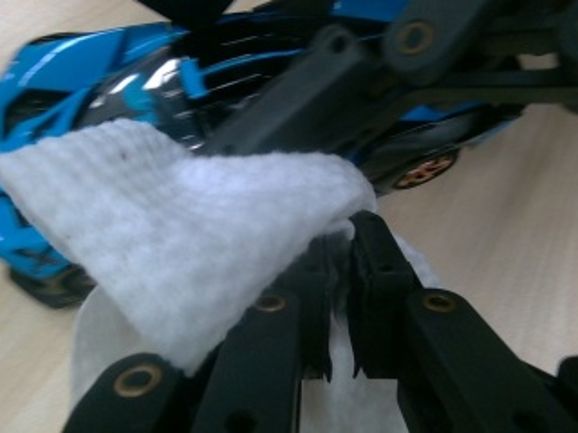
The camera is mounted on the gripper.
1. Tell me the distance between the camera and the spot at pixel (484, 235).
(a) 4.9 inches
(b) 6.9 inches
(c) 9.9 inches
(a)
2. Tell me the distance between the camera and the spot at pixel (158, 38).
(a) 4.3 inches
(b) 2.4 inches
(a)
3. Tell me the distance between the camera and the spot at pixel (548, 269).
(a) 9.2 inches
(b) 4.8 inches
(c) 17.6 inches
(b)
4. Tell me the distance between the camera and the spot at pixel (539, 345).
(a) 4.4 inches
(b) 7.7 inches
(a)
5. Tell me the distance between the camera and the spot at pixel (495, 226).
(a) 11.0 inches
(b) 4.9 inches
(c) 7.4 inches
(b)
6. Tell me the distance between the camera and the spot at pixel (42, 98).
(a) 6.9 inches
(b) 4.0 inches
(b)
